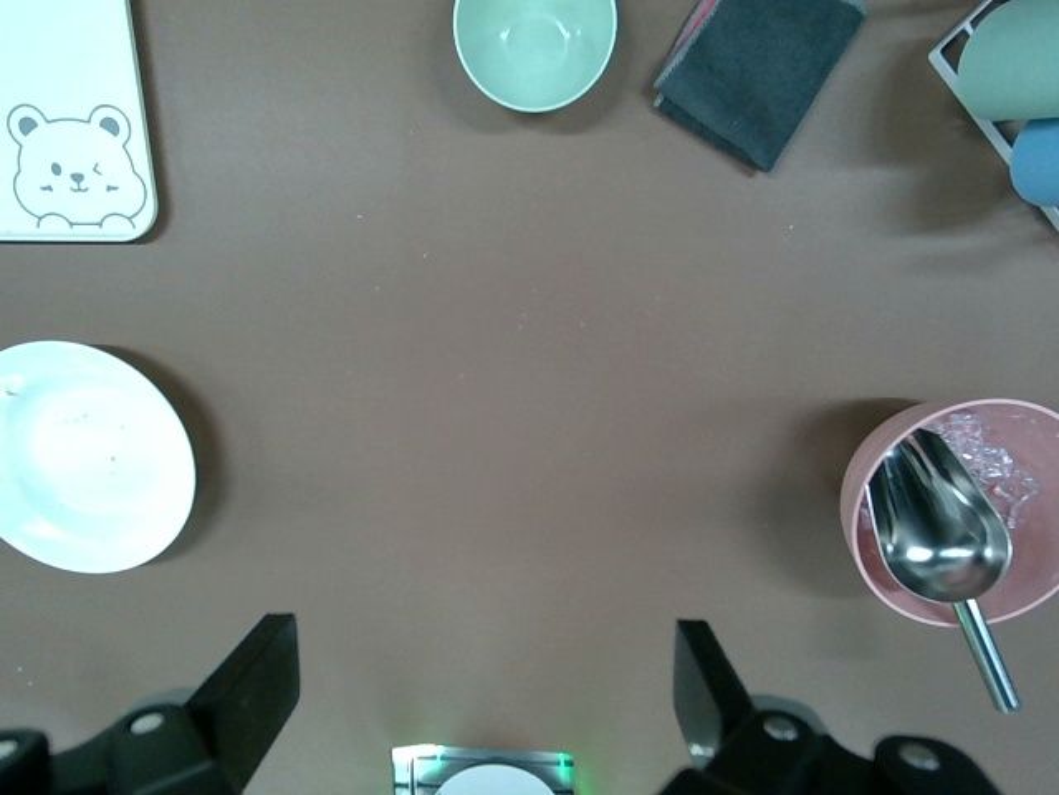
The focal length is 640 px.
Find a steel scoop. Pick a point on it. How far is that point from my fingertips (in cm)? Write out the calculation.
Where the fingertips would meet: pixel (491, 633), depth: about 16.4 cm
Steel scoop: pixel (952, 530), depth: about 53.2 cm
Forward = object depth - fingertip depth = 53.2 - 16.4 = 36.8 cm
Right of the fingertips: about 36.1 cm
Down from the fingertips: about 5.0 cm
Total distance = sqrt(forward^2 + right^2 + down^2) = sqrt(36.8^2 + 36.1^2 + 5.0^2) = 51.8 cm
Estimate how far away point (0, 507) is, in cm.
60.4
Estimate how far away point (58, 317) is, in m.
0.583
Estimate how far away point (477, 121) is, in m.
0.533
